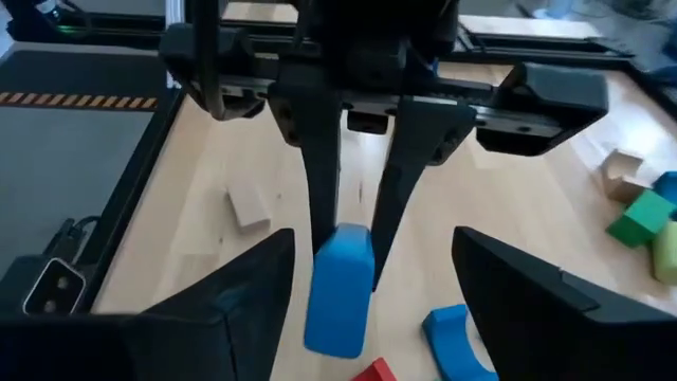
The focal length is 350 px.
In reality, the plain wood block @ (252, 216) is 0.03 meters wide.
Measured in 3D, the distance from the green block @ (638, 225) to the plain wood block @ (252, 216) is 0.38 meters.
